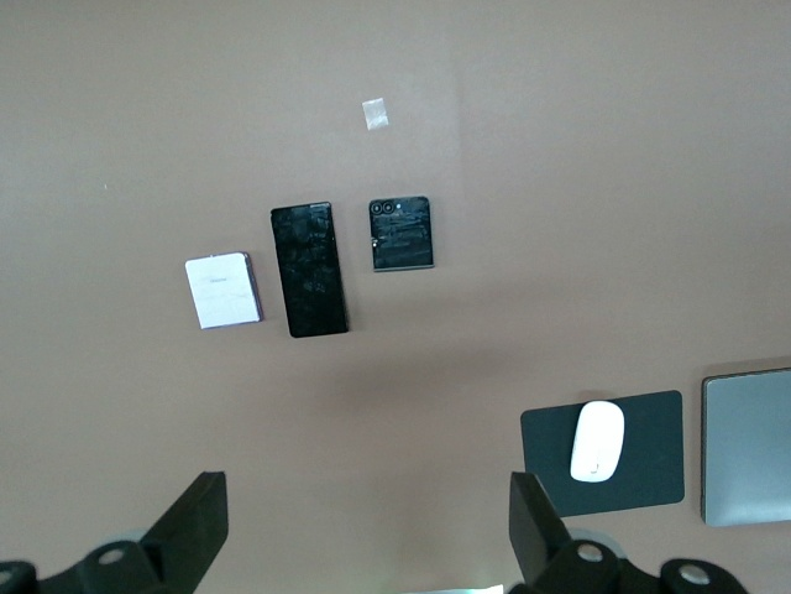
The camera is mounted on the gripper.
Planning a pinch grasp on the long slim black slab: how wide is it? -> About 7 centimeters
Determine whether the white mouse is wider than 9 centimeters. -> No
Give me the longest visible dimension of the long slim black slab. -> About 16 centimeters
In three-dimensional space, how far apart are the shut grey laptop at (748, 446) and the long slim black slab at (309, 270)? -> About 61 centimeters
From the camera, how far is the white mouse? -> About 61 centimeters
